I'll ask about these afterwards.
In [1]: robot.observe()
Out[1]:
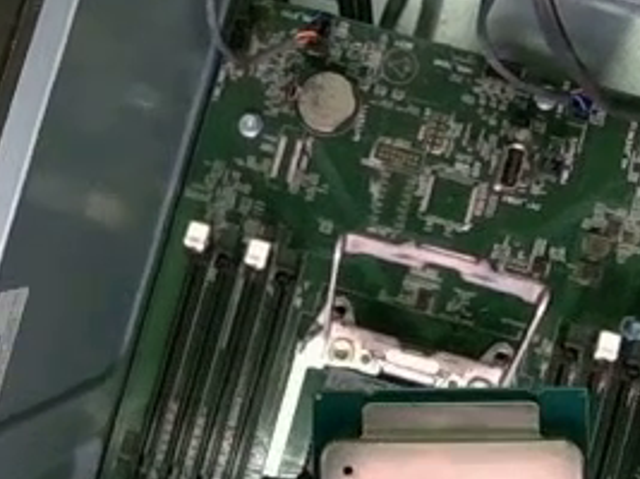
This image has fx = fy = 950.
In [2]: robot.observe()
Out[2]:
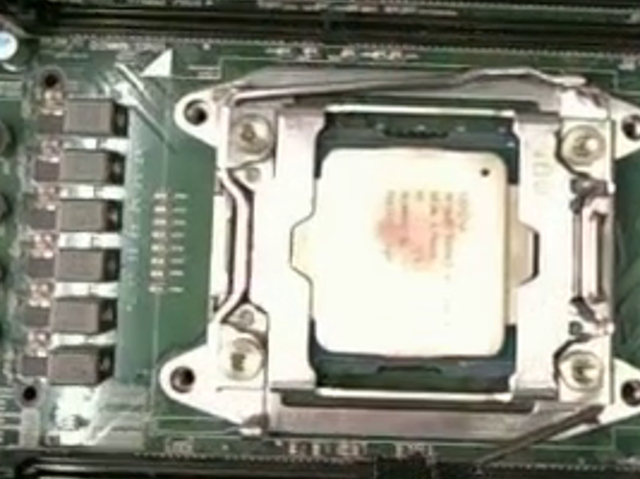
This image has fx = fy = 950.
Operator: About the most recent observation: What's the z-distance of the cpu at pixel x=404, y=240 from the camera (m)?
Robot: ~0.195 m
